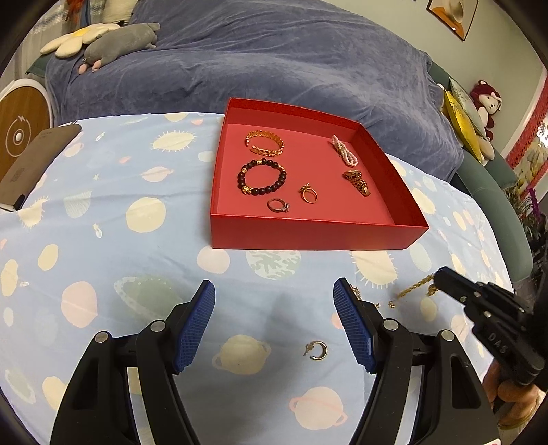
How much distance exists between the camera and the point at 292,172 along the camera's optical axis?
0.905 ft

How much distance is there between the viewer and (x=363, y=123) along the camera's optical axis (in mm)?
723

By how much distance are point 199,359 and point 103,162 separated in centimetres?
27.3

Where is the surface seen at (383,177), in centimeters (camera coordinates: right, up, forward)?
(16.5, 8.0, 28.8)

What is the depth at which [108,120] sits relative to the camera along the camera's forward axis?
0.878 ft

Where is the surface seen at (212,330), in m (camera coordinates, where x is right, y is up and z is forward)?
(-0.048, -0.078, 0.147)

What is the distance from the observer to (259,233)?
6.91 inches

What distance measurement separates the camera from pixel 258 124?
0.324m

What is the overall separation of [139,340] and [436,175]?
125.7 cm

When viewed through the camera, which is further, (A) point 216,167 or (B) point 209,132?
(B) point 209,132

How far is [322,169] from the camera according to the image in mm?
297

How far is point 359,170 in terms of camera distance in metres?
0.321

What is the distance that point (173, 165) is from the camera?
0.234 metres

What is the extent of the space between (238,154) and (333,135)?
0.174 meters

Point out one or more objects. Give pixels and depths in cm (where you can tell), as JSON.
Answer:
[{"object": "smooth printed cotton cloth", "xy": [137, 239], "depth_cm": 17.1}, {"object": "matt red cardboard tray", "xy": [308, 234], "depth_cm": 18.4}, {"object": "glossy dark beaded bracelet", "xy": [262, 177]}, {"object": "tablecloth", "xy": [102, 239], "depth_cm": 15.9}, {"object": "plush blue blanket", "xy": [274, 68], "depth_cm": 62.1}, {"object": "shiny gold metal bangle", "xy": [264, 142]}]

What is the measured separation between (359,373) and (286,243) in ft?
0.464

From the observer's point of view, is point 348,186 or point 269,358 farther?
point 348,186

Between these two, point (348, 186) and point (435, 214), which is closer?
point (348, 186)
